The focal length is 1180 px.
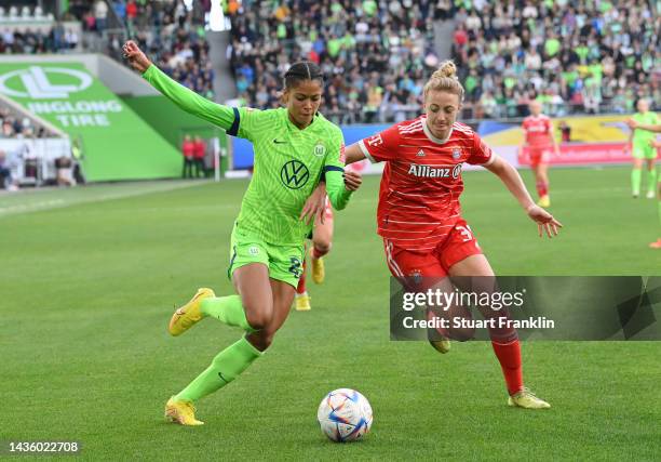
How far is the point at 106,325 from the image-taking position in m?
11.8

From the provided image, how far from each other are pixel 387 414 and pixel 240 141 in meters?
38.5

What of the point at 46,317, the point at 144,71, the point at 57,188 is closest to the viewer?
the point at 144,71

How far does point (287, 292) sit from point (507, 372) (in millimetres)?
1487

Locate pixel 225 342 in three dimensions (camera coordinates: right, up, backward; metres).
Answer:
(-0.94, -0.99, -10.48)

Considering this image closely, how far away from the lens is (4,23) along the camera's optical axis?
49875 mm

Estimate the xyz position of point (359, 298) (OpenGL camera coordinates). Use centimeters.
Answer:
(32, -75, -1315)

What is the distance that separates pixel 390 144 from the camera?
792 centimetres

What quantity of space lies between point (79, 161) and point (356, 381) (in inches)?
1432

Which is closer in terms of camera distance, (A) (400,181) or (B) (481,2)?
(A) (400,181)

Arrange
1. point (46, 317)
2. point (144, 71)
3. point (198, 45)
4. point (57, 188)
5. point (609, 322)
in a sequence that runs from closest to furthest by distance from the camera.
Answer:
point (144, 71) → point (609, 322) → point (46, 317) → point (57, 188) → point (198, 45)

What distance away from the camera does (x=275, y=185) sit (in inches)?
296

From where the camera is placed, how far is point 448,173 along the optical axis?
796 cm

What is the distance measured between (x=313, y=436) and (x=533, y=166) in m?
20.8

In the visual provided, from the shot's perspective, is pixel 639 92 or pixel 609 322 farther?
pixel 639 92

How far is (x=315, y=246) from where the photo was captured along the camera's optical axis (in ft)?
40.9

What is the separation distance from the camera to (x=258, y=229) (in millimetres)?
7531

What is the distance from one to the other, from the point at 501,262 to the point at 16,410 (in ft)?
29.9

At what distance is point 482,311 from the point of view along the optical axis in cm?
764

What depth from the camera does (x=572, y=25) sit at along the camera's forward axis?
48750 millimetres

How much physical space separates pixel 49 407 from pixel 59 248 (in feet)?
41.7

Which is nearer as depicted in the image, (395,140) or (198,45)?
(395,140)

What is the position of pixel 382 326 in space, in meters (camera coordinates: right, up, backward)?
(0.50, -0.90, -11.16)
